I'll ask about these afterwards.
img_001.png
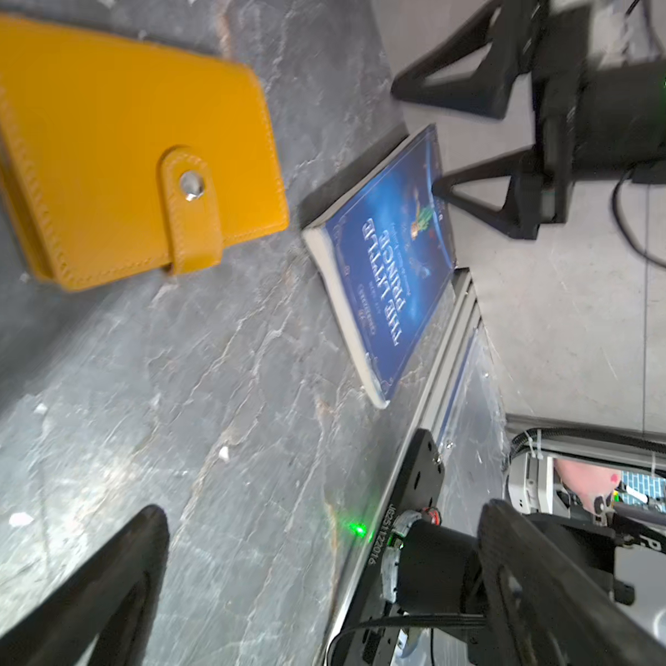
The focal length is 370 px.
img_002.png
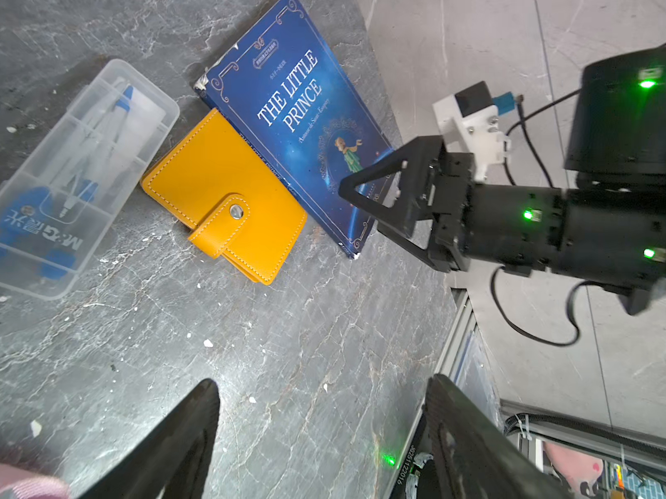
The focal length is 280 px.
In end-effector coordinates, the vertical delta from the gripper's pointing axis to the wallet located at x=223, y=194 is 2.4 centimeters up.
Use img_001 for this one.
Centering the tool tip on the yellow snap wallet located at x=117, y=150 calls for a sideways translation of 7.1 centimeters left.
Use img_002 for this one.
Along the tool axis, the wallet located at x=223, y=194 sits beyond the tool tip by 12.9 centimeters.
